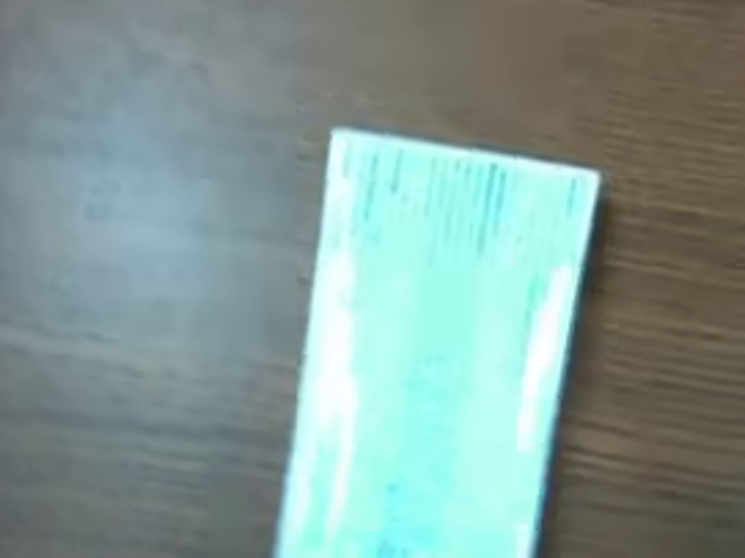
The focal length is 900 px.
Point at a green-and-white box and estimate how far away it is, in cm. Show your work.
Pixel: (454, 232)
Opposite edges: (295, 433), (544, 473)
Size in the image = sqrt((544 - 295)**2 + (473 - 433)**2) = 252 px
Real size ~ 5.0 cm
Distance from the camera = focal length * real size / size in the image = 900 * 5.0 / 252 = 17.9 cm
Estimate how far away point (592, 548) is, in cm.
20.0
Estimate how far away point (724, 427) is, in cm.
19.7
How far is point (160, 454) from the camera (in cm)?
20.3
